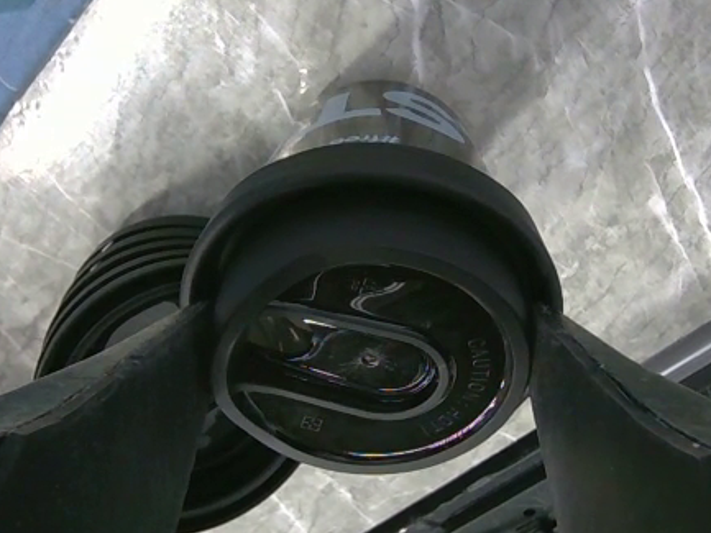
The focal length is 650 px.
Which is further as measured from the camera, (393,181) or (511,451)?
(511,451)

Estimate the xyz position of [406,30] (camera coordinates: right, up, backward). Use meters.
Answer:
(0.016, 0.076, -0.203)

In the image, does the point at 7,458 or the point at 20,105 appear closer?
the point at 7,458

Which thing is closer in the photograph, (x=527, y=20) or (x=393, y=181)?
(x=393, y=181)

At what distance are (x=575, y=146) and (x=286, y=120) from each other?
102 millimetres

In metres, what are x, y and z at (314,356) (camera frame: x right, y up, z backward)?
(-0.009, -0.020, -0.145)

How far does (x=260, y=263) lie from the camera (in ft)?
0.419

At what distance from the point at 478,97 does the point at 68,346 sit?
14.8cm

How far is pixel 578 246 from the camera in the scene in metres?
0.247

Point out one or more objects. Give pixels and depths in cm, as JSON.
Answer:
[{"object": "takeout coffee", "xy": [371, 361], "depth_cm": 14.4}]

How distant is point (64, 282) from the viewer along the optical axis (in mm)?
270

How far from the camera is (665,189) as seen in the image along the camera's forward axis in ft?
0.755

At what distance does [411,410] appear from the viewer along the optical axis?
149mm

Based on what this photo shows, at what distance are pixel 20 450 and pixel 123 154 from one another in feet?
0.578

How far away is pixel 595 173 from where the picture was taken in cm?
22.8

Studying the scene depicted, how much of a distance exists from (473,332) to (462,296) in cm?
1.0

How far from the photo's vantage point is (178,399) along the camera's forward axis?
0.127 meters

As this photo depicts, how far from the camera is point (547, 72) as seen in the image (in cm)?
20.8
